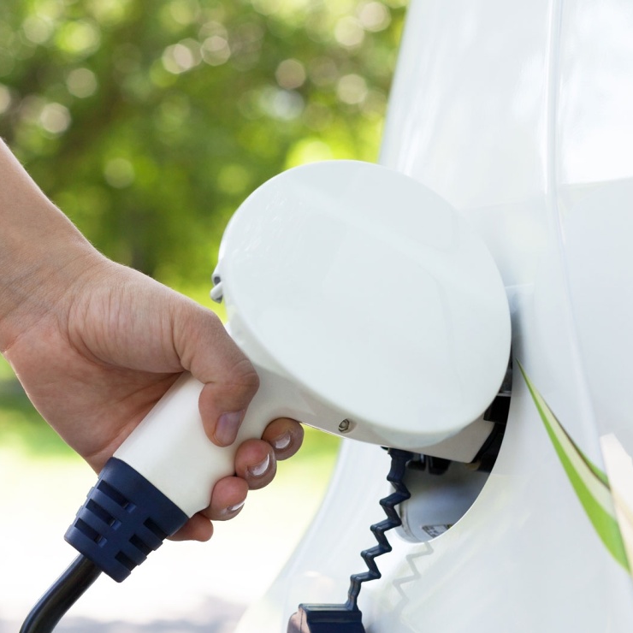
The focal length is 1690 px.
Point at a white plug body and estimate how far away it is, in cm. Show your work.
Pixel: (344, 326)
Edge pixels: (128, 463), (477, 236)
Size in pixels = √((477 − 128)² + (463 − 236)²) = 416 px
Actual size ≈ 14.3 cm
Distance = focal length × actual size / size in pixels = 1690 × 14.3 / 416 = 58.1 cm
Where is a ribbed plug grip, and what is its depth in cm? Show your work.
Pixel: (122, 520)
Edge pixels: (94, 564), (149, 482)
Size in pixels = √((149 − 94)² + (564 − 482)²) = 99 px
Actual size ≈ 4.0 cm
Distance = focal length × actual size / size in pixels = 1690 × 4.0 / 99 = 68.3 cm
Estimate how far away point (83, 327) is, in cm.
79.7
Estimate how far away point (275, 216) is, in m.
0.592
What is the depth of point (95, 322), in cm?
78.7
